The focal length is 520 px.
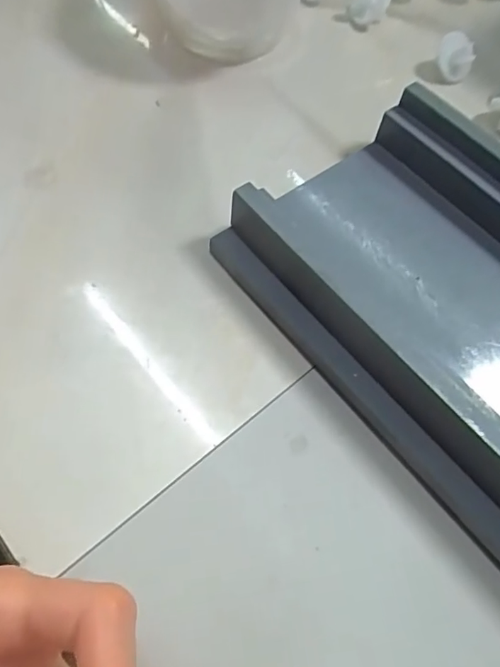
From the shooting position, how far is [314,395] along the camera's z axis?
22.9 cm

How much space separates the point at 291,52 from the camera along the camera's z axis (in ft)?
1.073

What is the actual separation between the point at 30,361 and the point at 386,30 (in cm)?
30.7

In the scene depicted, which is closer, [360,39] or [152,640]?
[152,640]

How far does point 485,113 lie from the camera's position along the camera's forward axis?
32.1 centimetres

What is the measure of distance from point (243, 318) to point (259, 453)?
6.3 centimetres

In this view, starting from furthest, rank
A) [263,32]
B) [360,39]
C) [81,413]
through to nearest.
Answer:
[360,39] > [263,32] > [81,413]

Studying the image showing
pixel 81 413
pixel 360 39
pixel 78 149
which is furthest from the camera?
pixel 360 39

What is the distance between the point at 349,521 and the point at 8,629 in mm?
123

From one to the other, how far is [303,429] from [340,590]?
63 mm

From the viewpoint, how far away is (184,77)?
31.2 cm

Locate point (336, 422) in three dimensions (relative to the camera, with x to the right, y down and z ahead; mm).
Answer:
(38, 38, 224)

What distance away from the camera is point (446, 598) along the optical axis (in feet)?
0.628

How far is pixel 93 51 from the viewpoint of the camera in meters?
0.319

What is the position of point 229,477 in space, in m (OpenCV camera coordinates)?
(-0.008, 0.059, 0.210)

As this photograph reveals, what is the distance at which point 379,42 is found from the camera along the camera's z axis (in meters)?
0.346

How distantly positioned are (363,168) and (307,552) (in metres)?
0.193

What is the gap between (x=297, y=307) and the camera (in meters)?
0.236

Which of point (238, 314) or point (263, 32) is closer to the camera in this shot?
point (238, 314)

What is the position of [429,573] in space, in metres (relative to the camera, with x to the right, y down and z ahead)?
(0.068, 0.091, 0.196)

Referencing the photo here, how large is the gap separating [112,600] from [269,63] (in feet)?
1.009

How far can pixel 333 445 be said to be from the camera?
219 millimetres
